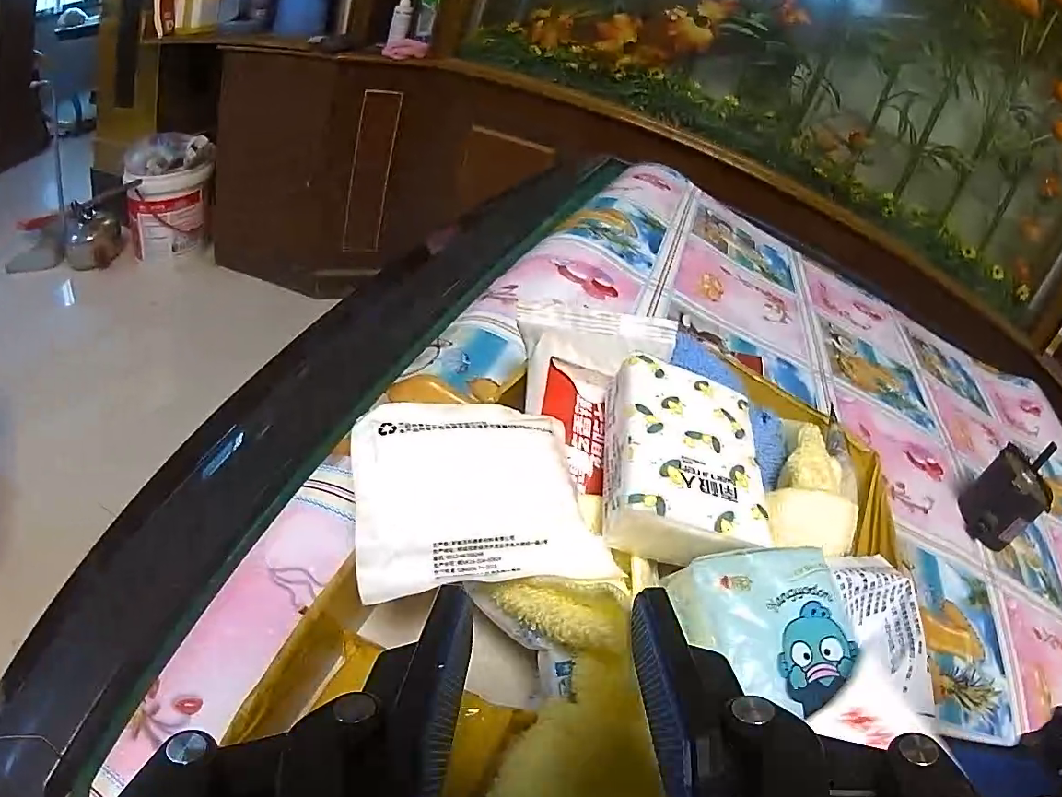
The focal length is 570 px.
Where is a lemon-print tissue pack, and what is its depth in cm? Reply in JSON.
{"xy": [686, 457], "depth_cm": 17.6}
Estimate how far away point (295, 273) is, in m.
1.454
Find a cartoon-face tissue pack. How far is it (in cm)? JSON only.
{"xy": [797, 632], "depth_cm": 13.7}
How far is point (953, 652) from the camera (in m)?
0.251
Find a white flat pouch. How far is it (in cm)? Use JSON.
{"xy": [465, 498], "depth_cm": 16.1}
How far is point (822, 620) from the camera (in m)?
0.140
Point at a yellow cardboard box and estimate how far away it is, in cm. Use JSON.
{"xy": [875, 503], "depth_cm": 25.0}
